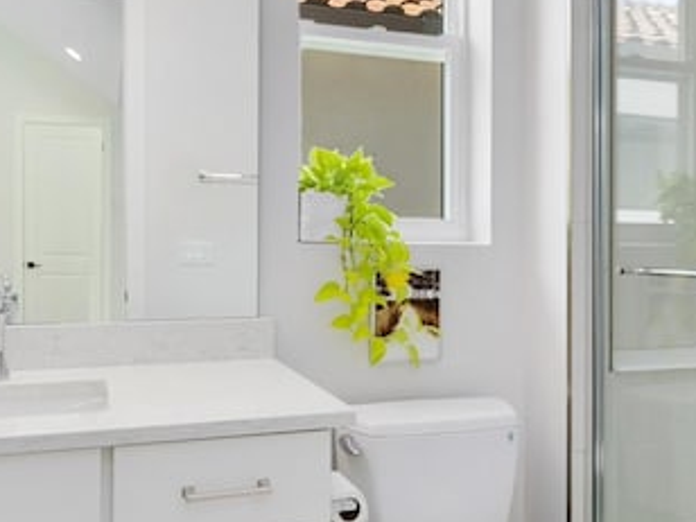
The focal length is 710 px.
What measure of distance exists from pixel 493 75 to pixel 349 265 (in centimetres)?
69

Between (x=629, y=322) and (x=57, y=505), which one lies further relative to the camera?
(x=629, y=322)

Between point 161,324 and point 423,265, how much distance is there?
693 millimetres

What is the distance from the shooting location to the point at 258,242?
5.50 feet

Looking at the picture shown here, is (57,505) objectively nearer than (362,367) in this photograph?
Yes

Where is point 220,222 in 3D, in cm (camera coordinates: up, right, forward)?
(9, -30, 164)

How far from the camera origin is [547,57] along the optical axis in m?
1.92

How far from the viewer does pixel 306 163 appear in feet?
6.11

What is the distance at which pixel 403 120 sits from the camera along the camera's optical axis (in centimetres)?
204

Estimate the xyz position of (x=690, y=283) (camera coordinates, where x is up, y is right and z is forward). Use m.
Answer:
(-0.05, 0.84, 1.84)

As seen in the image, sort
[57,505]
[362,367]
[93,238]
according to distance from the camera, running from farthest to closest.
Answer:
[362,367], [93,238], [57,505]

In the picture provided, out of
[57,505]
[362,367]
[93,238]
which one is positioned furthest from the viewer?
[362,367]

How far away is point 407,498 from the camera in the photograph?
64.1 inches

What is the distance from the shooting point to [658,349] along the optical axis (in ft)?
6.18

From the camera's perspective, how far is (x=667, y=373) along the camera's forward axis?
6.16 ft

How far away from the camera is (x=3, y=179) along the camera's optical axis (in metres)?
1.46

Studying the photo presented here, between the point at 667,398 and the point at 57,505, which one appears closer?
the point at 57,505

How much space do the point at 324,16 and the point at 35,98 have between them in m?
0.81

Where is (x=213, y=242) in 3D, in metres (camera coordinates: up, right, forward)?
(0.04, -0.32, 1.63)

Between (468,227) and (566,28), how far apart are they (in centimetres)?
58

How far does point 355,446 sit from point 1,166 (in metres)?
1.00

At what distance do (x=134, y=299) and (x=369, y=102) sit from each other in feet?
2.86

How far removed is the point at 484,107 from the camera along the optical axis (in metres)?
1.99
